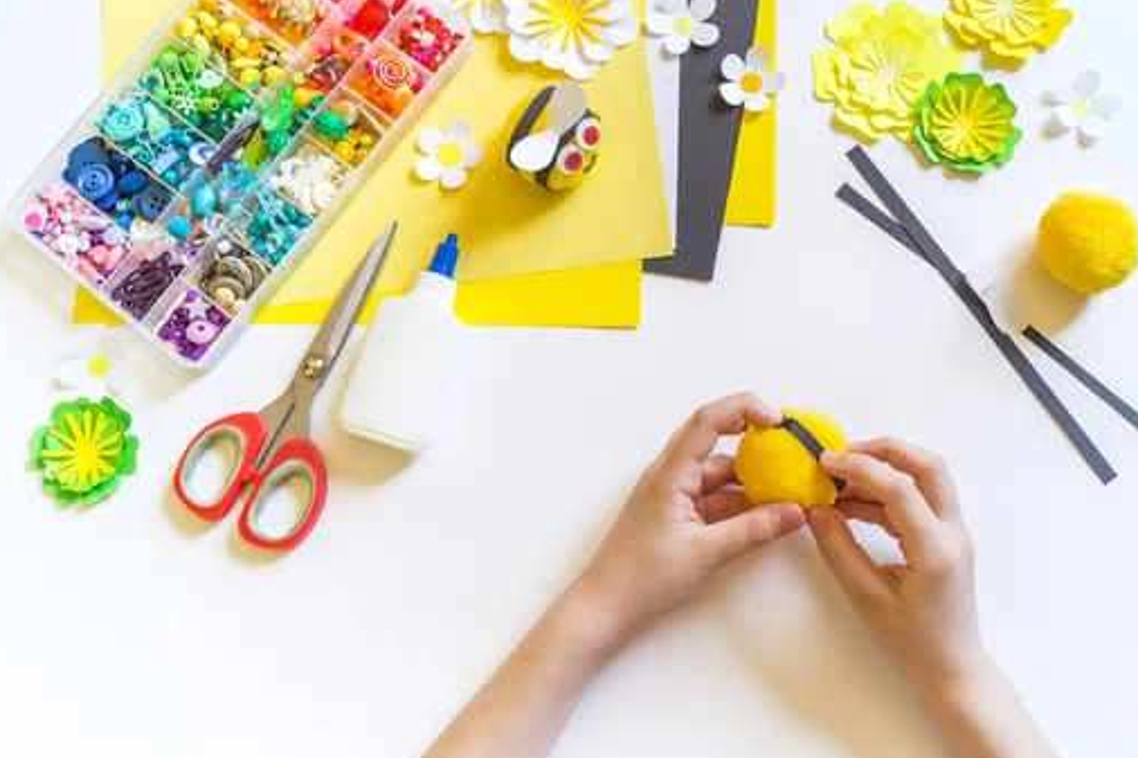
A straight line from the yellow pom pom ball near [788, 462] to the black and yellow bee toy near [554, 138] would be 20.1 cm long.
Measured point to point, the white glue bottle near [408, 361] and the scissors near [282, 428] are 7.4 cm apart.
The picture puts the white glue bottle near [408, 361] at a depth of 64.9 cm.
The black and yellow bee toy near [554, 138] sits 64.8 cm from the camera.
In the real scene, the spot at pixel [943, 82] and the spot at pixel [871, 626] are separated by 29.8 cm, point to point.
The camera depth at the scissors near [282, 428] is 65.3 cm.
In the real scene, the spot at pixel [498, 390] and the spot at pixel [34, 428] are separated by 24.1 cm, point to point.
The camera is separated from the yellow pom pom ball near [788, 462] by 61.2 cm.
